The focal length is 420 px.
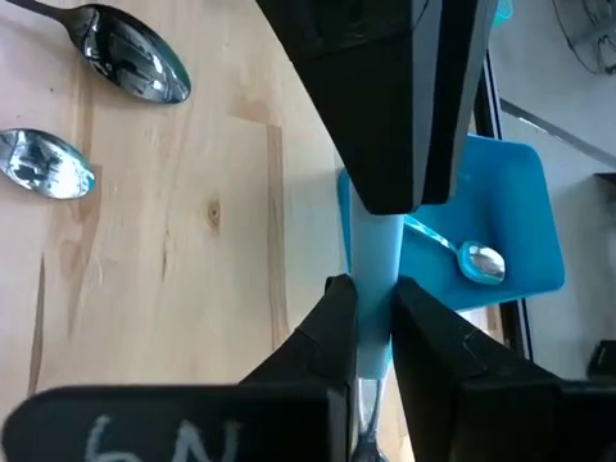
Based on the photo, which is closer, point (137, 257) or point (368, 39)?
point (368, 39)

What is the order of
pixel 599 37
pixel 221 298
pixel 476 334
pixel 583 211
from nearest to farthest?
pixel 476 334
pixel 221 298
pixel 583 211
pixel 599 37

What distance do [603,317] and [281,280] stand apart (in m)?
2.526

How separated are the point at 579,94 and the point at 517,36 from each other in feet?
2.196

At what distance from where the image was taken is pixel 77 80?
23.3cm

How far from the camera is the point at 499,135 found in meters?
0.411

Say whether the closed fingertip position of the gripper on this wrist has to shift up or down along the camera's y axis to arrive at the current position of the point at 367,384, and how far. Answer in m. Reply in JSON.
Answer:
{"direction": "down", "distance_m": 0.024}

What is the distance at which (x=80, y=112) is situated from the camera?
23.1cm

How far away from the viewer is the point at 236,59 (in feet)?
0.946

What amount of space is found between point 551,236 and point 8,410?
0.377 meters

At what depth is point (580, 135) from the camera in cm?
242.7

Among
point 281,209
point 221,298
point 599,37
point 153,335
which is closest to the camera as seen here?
point 153,335

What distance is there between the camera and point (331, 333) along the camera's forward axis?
7.4 centimetres

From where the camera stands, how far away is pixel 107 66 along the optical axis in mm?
232

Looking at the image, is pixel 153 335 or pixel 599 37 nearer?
pixel 153 335

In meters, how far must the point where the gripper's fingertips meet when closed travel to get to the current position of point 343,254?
0.194

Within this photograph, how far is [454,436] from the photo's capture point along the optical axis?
59 millimetres

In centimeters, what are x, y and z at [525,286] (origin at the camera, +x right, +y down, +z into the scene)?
(18.5, 4.8, 34.0)

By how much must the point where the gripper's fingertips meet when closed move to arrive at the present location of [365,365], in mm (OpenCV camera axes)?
(-5, 15, -6)

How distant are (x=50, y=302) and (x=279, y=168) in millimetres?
151

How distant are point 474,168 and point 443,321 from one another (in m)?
0.332

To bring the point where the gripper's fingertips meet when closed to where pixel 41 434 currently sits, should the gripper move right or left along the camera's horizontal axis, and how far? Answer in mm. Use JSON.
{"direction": "left", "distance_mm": 41}

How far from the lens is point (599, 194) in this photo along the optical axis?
7.894ft

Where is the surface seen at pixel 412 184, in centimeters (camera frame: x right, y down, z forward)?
(2.1, -0.9, 8.3)

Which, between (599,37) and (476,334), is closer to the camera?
(476,334)

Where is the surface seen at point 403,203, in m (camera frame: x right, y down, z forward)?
(0.020, -0.006, 0.086)
